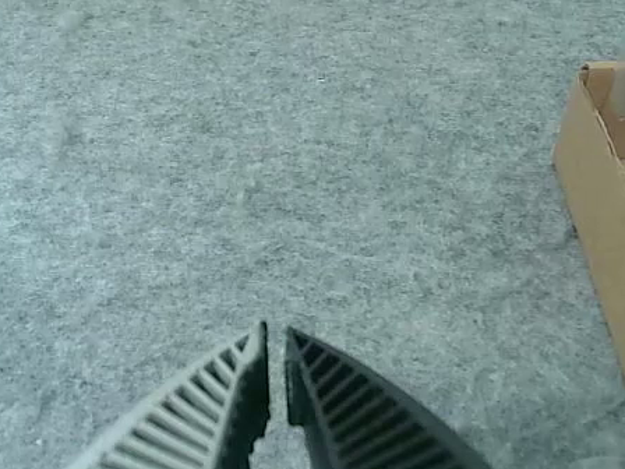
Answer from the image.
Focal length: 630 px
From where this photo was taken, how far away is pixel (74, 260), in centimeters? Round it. 26
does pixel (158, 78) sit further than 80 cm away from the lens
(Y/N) N
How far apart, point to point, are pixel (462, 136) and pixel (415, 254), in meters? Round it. 0.07
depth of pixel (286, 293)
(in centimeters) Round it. 24
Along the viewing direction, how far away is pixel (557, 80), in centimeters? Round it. 31
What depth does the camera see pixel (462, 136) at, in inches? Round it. 11
